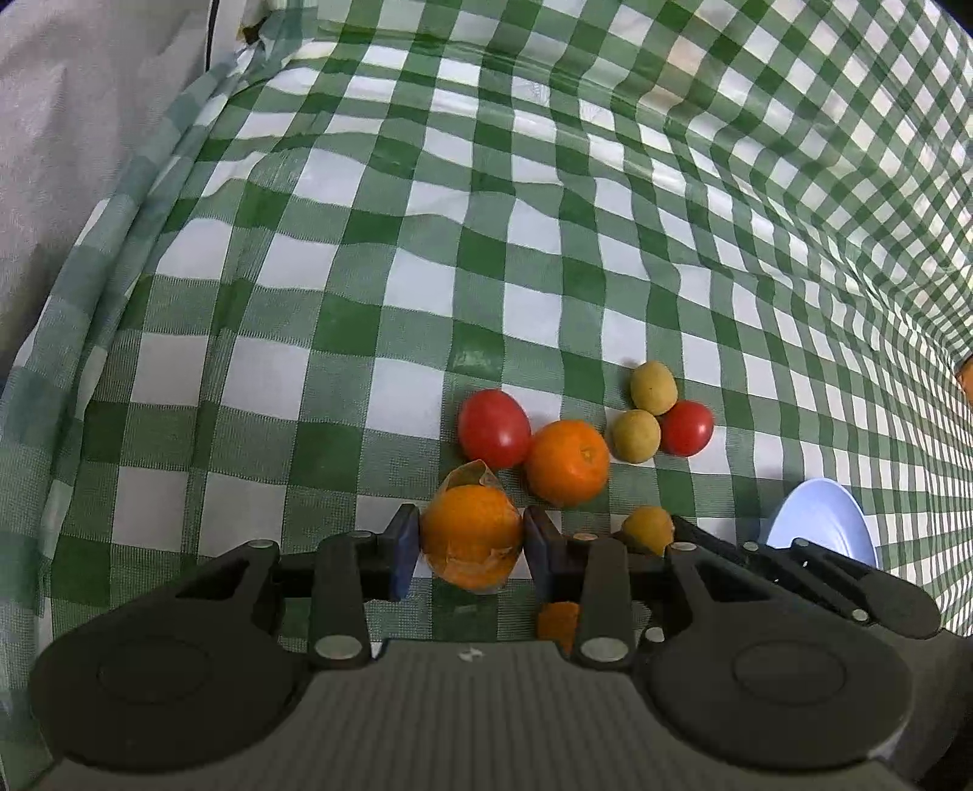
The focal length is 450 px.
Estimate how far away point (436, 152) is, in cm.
24.7
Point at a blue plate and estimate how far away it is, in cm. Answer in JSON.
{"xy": [819, 512], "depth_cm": 24.8}
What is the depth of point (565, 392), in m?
0.225
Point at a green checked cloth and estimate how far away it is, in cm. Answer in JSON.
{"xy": [413, 207], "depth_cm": 22.5}
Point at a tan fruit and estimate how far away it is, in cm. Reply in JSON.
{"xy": [650, 526], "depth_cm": 18.3}
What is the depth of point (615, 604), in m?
0.071
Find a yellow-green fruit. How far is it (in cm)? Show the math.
Position in the image: (654, 386)
Edges: (641, 365), (665, 412)
Apparent size = √((665 − 641)² + (412 − 365)²) = 53 px
True size ≈ 2.8 cm
Distance = focal length × true size ÷ apparent size = 450 × 2.8 ÷ 53 = 23.8 cm
